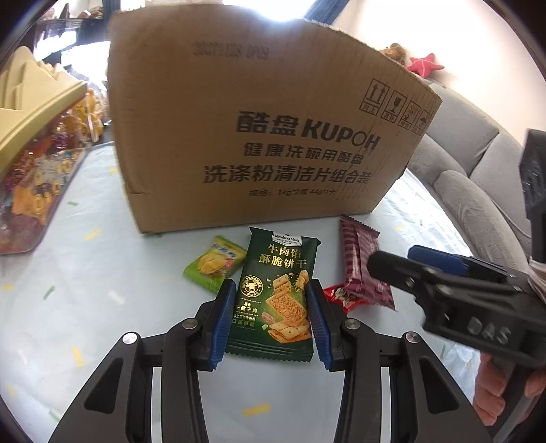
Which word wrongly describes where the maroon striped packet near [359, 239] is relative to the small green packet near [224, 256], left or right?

Left

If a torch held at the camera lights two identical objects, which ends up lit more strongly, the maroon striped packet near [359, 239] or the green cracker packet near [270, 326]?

The green cracker packet

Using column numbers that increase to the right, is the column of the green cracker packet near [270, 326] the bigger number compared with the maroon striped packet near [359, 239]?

No

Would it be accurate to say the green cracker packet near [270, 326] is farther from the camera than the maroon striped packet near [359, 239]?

No

